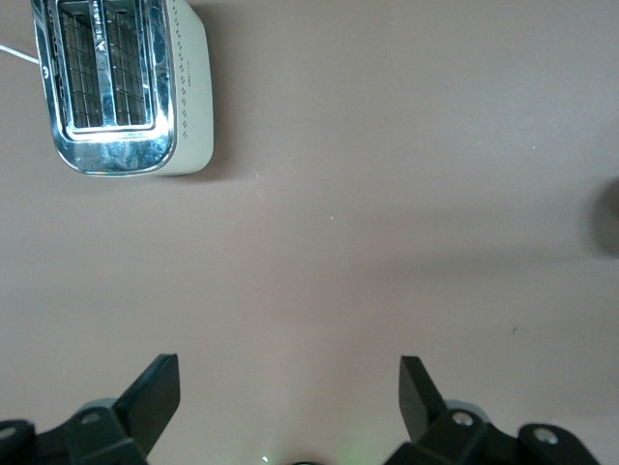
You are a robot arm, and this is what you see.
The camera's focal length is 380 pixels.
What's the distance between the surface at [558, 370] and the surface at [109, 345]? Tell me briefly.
roughly 799 millimetres

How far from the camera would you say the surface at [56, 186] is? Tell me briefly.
633 millimetres.

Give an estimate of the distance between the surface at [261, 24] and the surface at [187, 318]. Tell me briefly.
Looks like 501 millimetres.

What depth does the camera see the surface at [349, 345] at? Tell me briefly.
Roughly 656 millimetres.

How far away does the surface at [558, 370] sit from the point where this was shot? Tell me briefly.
Roughly 648 millimetres.

